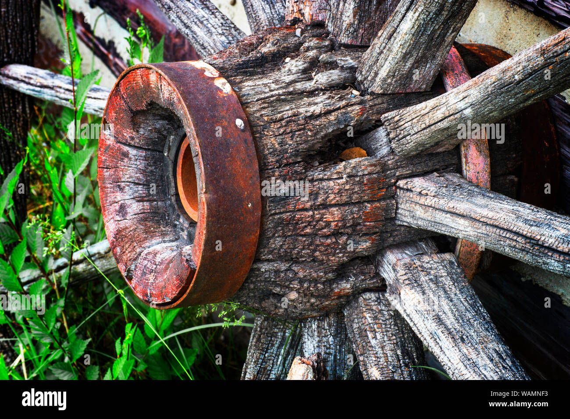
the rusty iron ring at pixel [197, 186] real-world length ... 7.1 inches
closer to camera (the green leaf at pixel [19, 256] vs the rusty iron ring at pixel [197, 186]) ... the rusty iron ring
